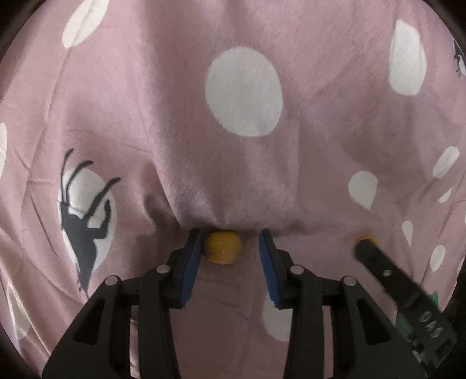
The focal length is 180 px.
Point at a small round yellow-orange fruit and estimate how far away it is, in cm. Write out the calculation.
Location: (222, 246)
Edge pixels: (223, 230), (223, 264)
Size in the image = 264 - 230 = 34 px
Physical size ≈ 2.3 cm
Depth = focal length * physical size / size in the image = 180 * 2.3 / 34 = 12.2 cm
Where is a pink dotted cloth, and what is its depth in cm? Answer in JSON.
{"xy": [314, 123], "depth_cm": 15.0}
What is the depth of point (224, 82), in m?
0.102
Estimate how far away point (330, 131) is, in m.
0.154
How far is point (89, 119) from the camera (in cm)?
9.2
